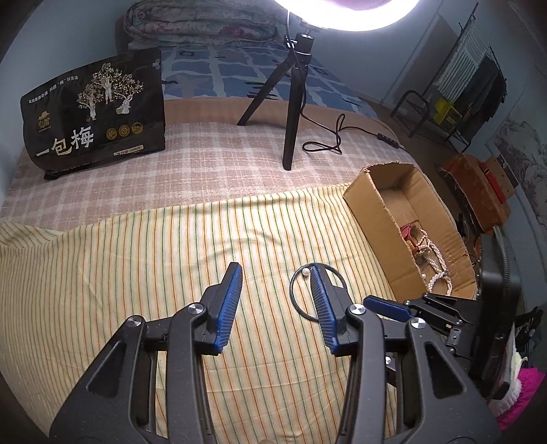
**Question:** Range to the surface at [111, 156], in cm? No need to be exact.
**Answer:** about 22 centimeters

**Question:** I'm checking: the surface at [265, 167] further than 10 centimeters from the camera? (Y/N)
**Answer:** Y

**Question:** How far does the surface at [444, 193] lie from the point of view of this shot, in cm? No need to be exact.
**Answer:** about 118 centimeters

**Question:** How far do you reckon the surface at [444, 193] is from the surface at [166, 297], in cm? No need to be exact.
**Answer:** about 170 centimeters

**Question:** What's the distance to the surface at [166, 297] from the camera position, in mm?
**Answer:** about 174 millimeters

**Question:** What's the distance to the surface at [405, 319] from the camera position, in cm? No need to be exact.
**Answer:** about 15 centimeters

